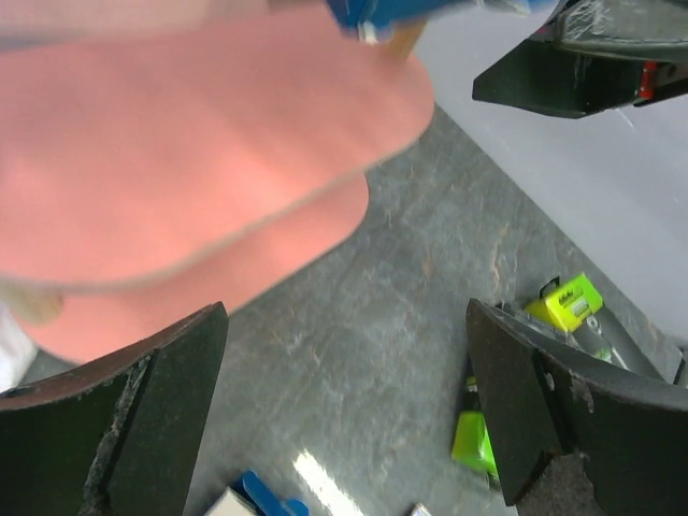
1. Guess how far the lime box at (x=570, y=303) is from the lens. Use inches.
About 21.3 in from the camera.
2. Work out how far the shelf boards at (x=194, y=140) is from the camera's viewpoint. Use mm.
Depth: 280 mm.
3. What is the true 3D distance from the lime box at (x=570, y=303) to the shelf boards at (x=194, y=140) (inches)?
approx 19.2 in
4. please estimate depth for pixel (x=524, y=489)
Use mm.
Looks like 100 mm.
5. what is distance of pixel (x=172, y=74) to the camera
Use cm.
29.9 cm from the camera.
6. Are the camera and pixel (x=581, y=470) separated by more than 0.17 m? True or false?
False
